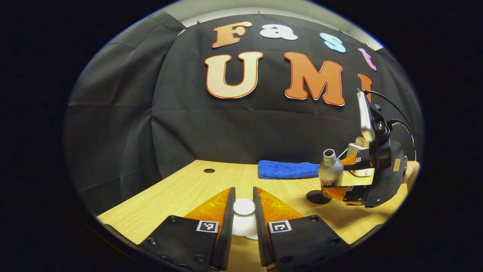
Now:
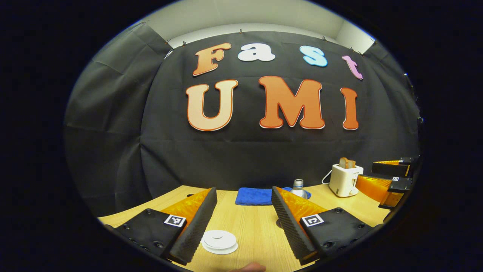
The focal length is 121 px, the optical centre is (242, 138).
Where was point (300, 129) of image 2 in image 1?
[323, 103]
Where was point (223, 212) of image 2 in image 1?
[248, 185]
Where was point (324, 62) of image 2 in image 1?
[343, 50]
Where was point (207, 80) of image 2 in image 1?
[228, 51]
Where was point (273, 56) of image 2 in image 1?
[295, 36]
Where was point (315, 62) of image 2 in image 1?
[335, 48]
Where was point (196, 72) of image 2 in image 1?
[216, 44]
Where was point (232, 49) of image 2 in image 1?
[253, 27]
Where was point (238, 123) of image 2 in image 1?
[262, 92]
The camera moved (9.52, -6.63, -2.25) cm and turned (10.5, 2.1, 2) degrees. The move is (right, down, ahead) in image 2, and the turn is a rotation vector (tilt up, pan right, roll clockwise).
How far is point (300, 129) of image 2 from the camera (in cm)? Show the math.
In image 1: (323, 103)
Lens distortion: too large to triangulate
Estimated depth ≈ 56.9 cm
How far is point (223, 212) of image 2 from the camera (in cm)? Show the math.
In image 1: (248, 185)
Lens distortion: too large to triangulate
Estimated depth ≈ 40.9 cm
